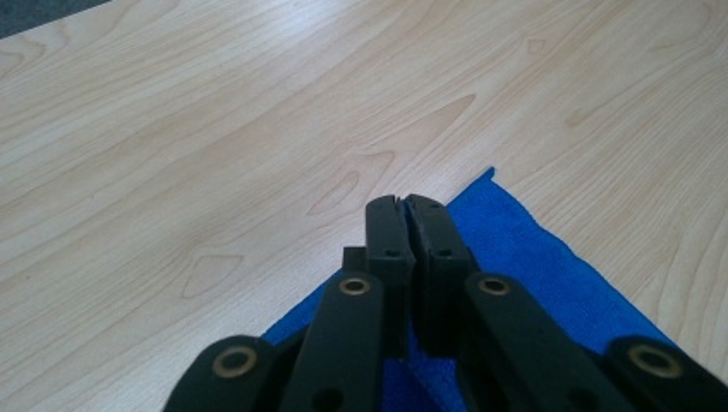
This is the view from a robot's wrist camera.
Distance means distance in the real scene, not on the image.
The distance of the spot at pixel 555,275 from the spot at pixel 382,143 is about 12 centimeters.
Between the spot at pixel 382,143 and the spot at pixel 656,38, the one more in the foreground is the spot at pixel 382,143.
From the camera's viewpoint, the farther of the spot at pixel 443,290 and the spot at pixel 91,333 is the spot at pixel 91,333.
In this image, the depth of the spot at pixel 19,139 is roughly 19 centimeters.
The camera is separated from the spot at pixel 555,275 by 19 centimeters.
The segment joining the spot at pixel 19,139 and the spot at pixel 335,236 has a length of 17 centimeters.
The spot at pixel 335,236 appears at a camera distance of 19 centimeters.
